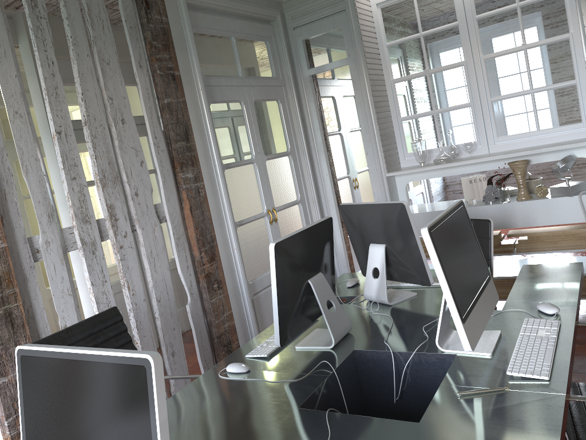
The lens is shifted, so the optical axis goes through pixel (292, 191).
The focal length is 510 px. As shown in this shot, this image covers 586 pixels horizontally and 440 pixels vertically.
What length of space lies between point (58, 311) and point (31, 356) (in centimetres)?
129

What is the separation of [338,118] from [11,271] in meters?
3.50

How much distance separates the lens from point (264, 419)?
1.59 meters

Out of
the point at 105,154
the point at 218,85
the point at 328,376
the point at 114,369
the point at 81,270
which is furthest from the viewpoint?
the point at 81,270

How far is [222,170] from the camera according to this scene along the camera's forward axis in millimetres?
3354

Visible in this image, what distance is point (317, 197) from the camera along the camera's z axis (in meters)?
4.36

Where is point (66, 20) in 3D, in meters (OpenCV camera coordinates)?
(-1.16, -0.87, 2.59)

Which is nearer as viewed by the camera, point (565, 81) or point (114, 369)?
point (114, 369)

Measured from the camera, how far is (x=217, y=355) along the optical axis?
10.5ft

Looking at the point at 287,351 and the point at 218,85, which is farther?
the point at 218,85

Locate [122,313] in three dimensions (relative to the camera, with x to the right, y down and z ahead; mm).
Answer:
(-1498, 1064, 4444)

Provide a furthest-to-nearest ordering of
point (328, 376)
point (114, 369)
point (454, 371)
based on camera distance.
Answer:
point (328, 376) > point (454, 371) > point (114, 369)

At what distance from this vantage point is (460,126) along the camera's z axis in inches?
161

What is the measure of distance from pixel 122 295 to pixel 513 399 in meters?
3.73

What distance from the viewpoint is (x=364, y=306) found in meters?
2.45

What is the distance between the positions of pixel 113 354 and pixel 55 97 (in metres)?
1.85

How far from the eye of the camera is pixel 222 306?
3.23 m

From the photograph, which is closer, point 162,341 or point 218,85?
point 162,341

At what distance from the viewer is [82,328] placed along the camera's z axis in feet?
6.82

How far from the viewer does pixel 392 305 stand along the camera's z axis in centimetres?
238

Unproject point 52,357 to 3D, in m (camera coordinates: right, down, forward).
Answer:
(-0.53, 0.37, 1.13)

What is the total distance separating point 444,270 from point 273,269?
63 cm

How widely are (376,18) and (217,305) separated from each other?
106 inches
